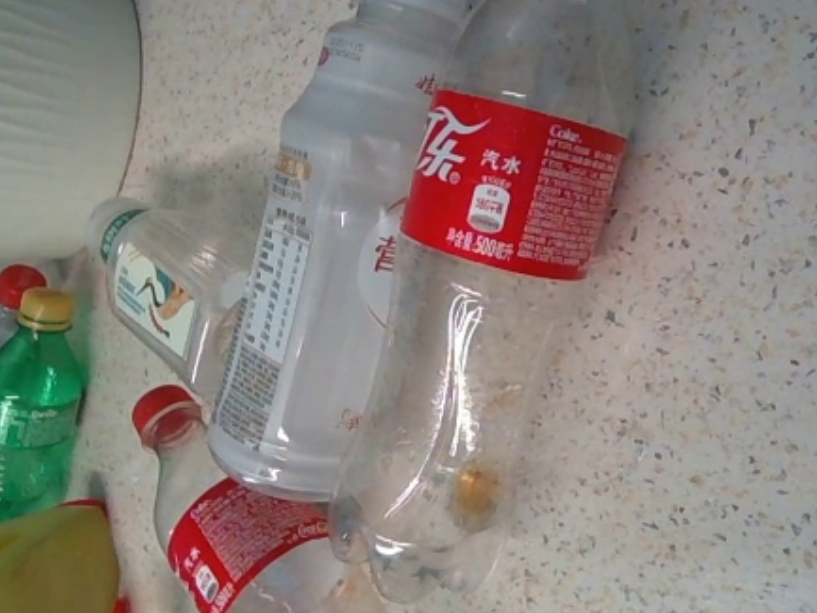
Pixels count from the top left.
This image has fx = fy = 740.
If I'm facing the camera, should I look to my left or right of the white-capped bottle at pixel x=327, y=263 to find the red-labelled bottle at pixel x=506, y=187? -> left
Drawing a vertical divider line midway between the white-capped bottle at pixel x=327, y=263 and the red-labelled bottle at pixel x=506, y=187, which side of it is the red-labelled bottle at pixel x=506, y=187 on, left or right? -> right
